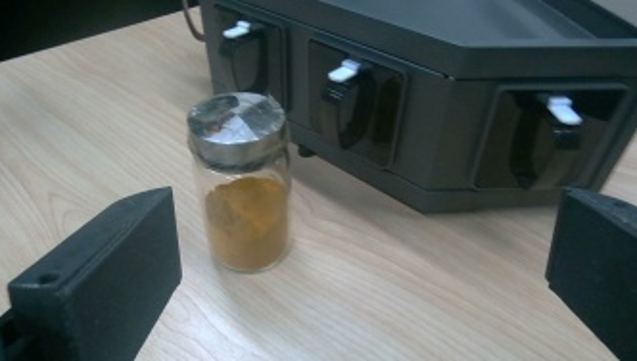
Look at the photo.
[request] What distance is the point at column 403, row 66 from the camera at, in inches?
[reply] I'd estimate 8.8 inches.
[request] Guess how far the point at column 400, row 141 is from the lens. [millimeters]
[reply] I'd estimate 252 millimeters.
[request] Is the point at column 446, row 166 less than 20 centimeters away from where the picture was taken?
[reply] no
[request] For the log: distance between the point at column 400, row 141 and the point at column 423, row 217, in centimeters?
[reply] Estimated: 5.8 centimeters.
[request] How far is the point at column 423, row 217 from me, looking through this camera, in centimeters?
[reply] Somewhere near 27.6 centimeters.
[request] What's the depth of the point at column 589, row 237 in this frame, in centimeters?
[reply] Looks like 8.4 centimeters.
